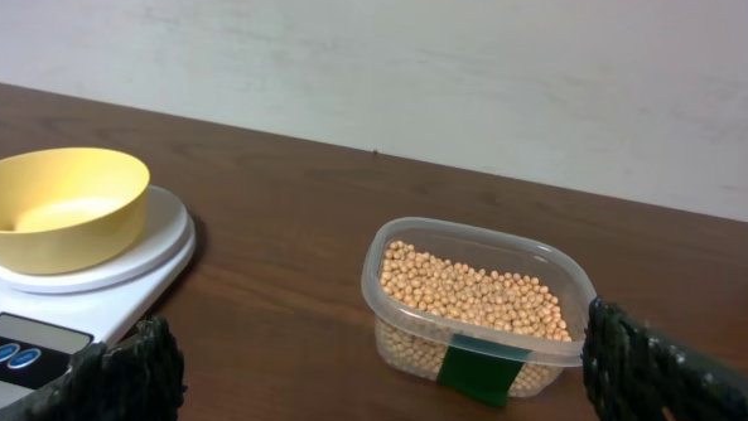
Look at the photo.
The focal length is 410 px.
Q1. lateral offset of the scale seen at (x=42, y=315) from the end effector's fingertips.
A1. Left 21.6 cm

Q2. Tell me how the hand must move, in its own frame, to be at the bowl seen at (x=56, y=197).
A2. Left 25.5 cm, down 5.7 cm, forward 22.7 cm

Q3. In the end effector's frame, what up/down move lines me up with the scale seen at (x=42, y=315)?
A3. Down 10.4 cm

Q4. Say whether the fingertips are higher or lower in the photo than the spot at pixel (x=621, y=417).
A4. Higher

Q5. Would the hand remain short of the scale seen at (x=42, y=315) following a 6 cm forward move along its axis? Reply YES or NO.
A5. YES

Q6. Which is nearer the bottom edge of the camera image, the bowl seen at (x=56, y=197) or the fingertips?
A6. The fingertips

